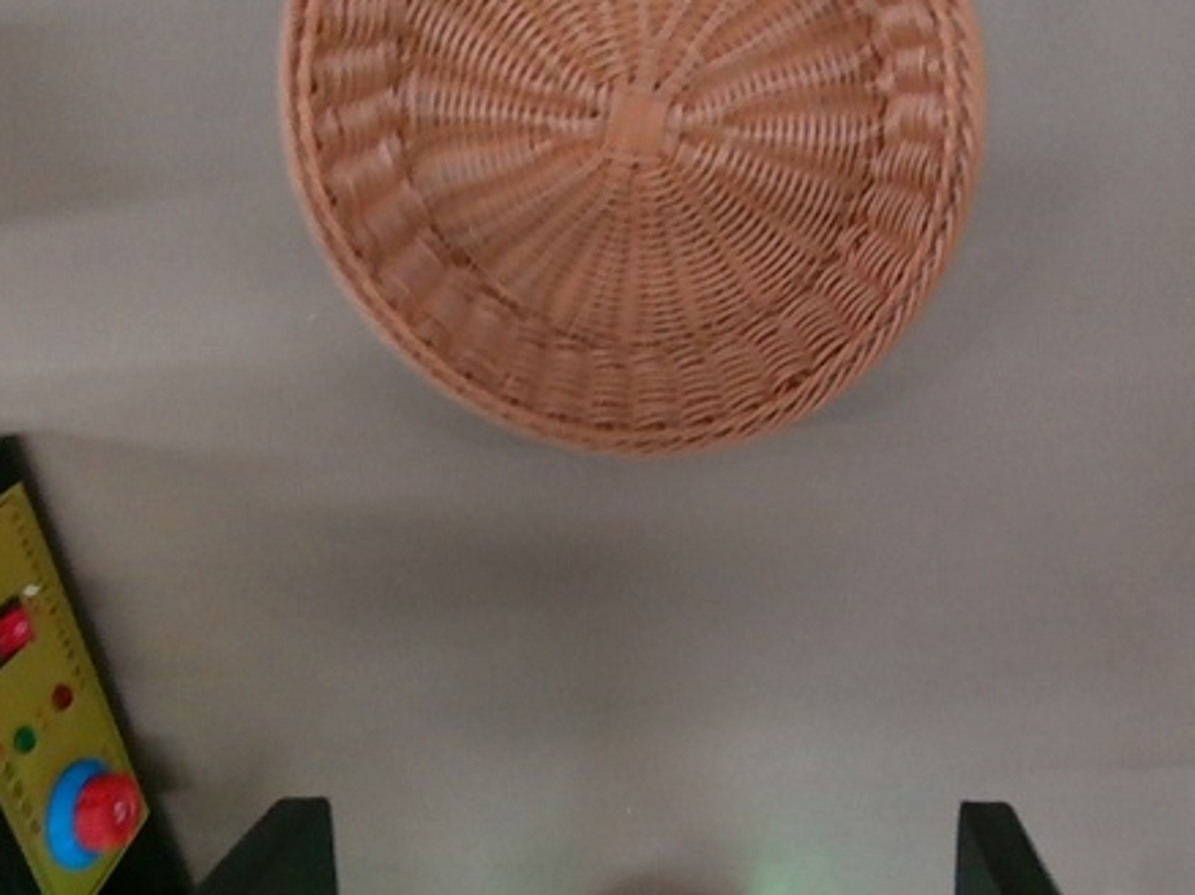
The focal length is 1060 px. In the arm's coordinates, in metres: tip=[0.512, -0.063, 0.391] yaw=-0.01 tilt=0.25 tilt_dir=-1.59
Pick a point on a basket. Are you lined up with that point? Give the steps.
Basket: at (637, 88)
Where the gripper would land: (704, 267)
Error right in the picture: about -0.028 m
Error up in the picture: about 0.082 m
Picture right, in the arm's axes = (cos(yaw), sin(yaw)) = (cos(-0.01), sin(-0.01)) = (1.000, -0.010)
Picture up, in the arm's axes = (-sin(yaw), cos(yaw)) = (0.010, 1.000)
Move = error right * picture right + error up * picture up = -0.028 * (1.000, -0.010) + 0.082 * (0.010, 1.000) = (-0.027, 0.082) m
Target = tip + move = (0.512, -0.063) + (-0.027, 0.082) = (0.485, 0.019) m
Distance to move = sqrt((-0.027)^2 + 0.082^2) = 0.086 m
Lined up (within 0.02 m)? 0.086 >= 0.02, so no
